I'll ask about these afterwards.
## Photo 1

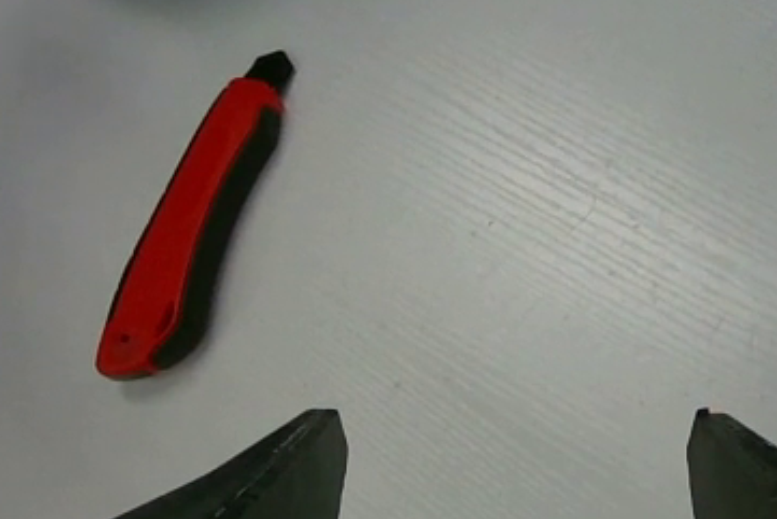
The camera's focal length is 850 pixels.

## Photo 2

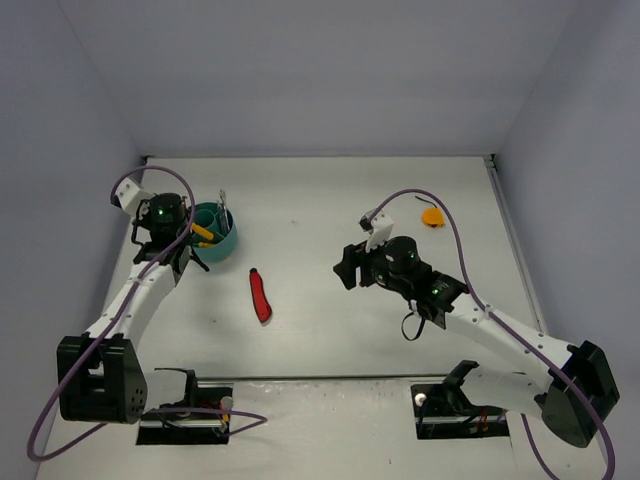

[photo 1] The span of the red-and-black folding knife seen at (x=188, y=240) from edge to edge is 3.3 centimeters.
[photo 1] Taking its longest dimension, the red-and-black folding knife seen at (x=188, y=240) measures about 15.2 centimeters.
